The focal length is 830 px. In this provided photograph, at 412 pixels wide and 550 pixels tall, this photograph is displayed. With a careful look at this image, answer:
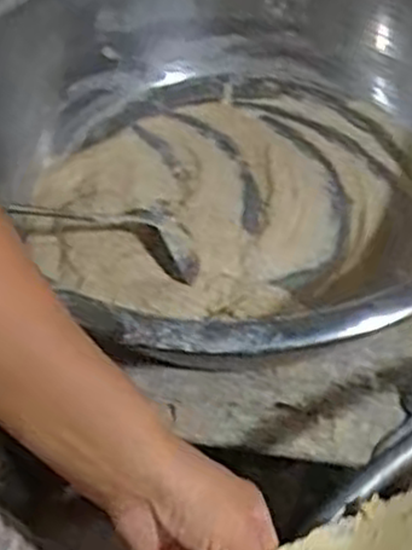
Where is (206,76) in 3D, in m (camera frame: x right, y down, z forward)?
(0.002, -0.251, 1.068)

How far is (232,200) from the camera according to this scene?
38.18 inches

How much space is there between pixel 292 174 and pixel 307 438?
333 mm

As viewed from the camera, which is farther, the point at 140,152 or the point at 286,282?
the point at 140,152

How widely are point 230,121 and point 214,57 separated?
0.09 meters

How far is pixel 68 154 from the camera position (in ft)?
3.24

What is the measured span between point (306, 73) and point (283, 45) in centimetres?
4.5

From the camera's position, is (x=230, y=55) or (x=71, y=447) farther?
(x=230, y=55)

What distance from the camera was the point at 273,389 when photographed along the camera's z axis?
805mm

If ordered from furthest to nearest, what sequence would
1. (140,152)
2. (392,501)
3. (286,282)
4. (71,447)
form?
(140,152) → (286,282) → (392,501) → (71,447)

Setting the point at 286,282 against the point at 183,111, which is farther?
the point at 183,111

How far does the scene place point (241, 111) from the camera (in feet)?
3.42

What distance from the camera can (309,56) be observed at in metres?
1.05

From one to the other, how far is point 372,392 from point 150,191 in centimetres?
34.6

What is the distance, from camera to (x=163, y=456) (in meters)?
0.43

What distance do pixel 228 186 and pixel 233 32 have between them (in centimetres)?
20.0

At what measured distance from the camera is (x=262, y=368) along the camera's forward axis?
82.2 centimetres

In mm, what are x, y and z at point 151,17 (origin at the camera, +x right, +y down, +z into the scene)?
(-65, -315, 1040)

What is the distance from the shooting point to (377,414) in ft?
2.57

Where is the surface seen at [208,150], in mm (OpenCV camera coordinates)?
(4, -149, 1007)

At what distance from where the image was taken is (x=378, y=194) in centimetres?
94.8

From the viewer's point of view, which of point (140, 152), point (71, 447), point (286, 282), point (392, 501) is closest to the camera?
point (71, 447)

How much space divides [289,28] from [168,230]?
0.38 metres
